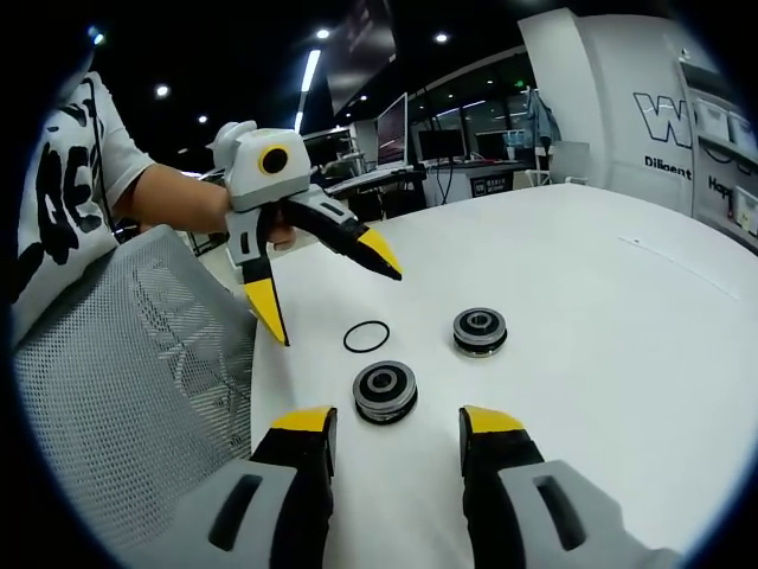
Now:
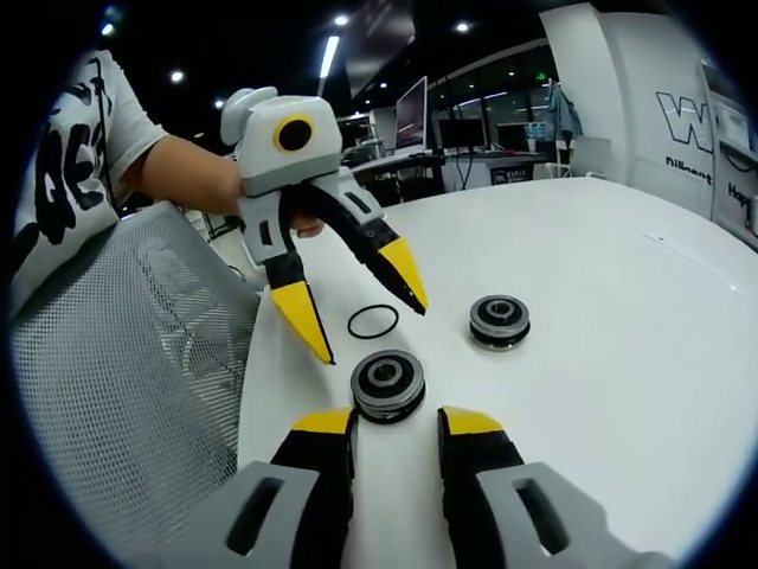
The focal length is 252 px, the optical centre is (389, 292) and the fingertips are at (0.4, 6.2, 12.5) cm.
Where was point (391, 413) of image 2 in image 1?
[389, 415]
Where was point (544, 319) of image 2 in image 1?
[524, 326]
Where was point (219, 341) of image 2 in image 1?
[216, 358]
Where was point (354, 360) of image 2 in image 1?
[354, 371]
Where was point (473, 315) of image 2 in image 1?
[455, 327]
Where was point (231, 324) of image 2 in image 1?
[224, 340]
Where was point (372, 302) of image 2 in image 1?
[364, 319]
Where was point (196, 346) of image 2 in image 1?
[193, 363]
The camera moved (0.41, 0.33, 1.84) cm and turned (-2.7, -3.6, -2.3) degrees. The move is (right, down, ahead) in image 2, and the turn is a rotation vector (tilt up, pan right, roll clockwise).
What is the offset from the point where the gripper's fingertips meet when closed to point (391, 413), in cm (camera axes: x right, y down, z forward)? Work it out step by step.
Match in image 1: (389, 415)
Lens distortion: too large to triangulate
Depth by eye ≈ 12.1 cm
Right of the camera ≈ 0.1 cm
Down from the camera ≈ 6.3 cm
Offset = (right, down, depth) − fingertips = (0.1, 6.3, 12.1) − (0.4, 6.2, 12.5) = (-0.3, 0.1, -0.4) cm
Would closing now pinch that exact spot? yes
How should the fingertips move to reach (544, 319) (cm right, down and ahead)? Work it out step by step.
Match in image 1: (524, 326)
Lens distortion: too large to triangulate
Depth by eye ≈ 16.4 cm
Right of the camera ≈ 11.7 cm
Down from the camera ≈ 2.0 cm
Offset = (right, down, depth) − fingertips = (11.7, 2.0, 16.4) − (0.4, 6.2, 12.5) = (11.3, -4.2, 3.9) cm
Would closing now pinch that exact spot? no
